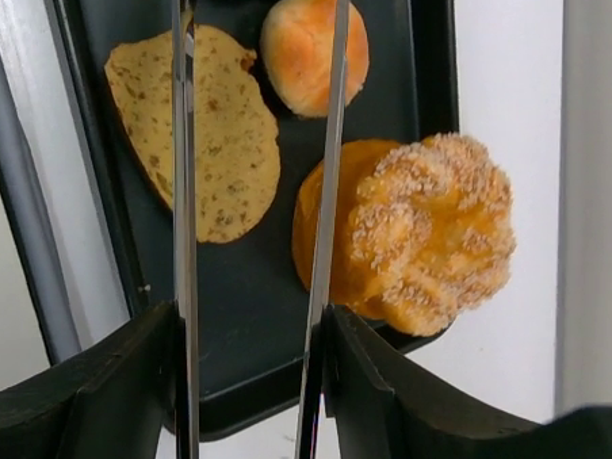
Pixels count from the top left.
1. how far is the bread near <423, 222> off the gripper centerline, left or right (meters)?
0.090 m to the right
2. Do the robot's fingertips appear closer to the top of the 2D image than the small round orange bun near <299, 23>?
nope
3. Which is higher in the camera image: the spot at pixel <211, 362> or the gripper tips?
the gripper tips
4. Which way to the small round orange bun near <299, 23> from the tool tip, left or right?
right
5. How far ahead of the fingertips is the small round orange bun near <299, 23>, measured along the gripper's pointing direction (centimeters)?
18.3 cm
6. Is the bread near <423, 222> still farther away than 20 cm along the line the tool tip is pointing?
nope
